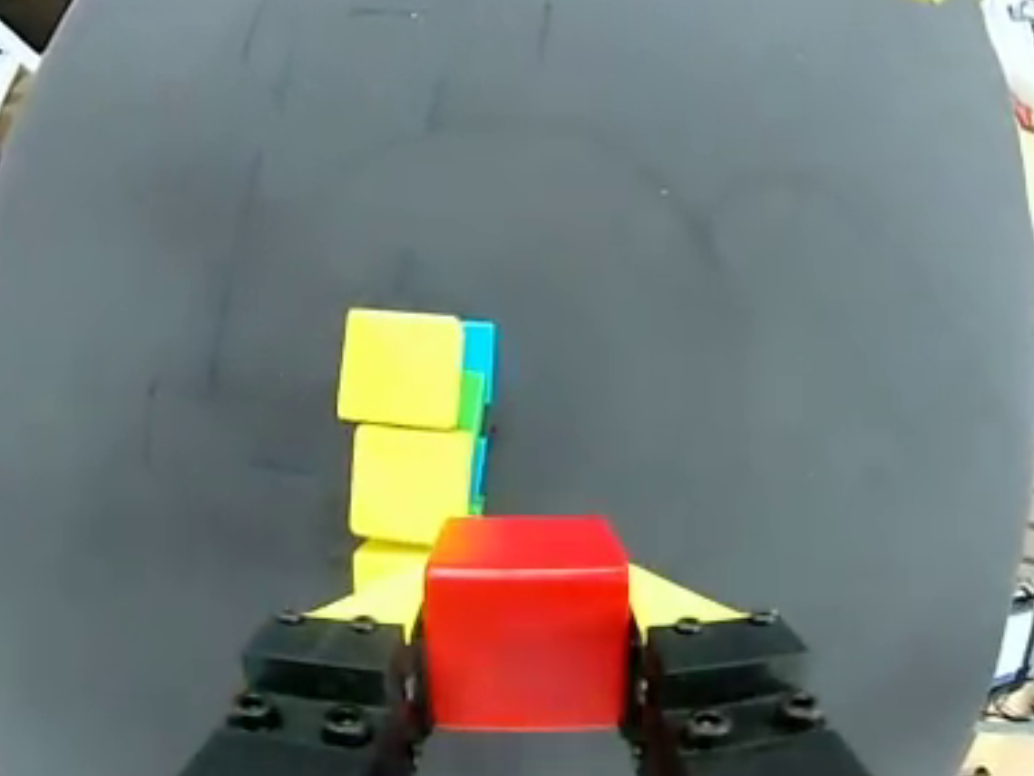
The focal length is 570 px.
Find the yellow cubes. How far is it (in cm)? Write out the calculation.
Location: (409, 480)
Edges: (348, 483), (479, 496)
Apparent size = √((479 - 348)² + (496 - 483)²) = 132 px
Physical size ≈ 3.5 cm
Distance = focal length · physical size / apparent size = 570 · 3.5 / 132 = 15.1 cm
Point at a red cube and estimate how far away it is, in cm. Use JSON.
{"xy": [529, 627], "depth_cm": 8.2}
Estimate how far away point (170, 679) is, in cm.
21.2
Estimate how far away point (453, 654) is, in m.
0.082
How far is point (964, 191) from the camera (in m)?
0.265
